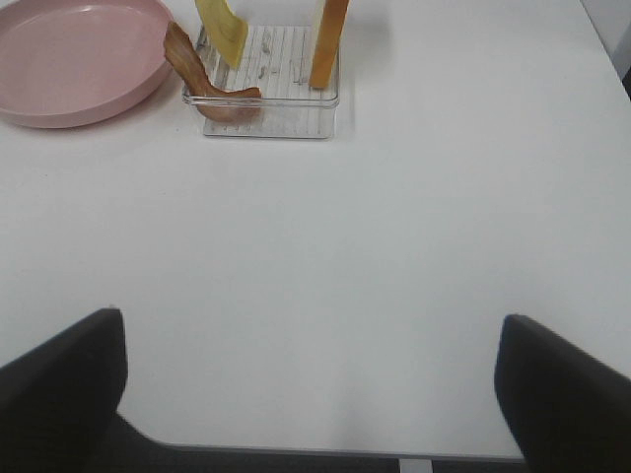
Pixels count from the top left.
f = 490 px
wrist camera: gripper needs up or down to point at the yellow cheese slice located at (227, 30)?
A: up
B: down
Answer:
A: up
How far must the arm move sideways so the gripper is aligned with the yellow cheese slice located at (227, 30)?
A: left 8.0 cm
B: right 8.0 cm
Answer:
A: left 8.0 cm
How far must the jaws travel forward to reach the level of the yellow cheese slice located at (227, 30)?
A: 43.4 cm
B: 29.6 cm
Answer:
A: 43.4 cm
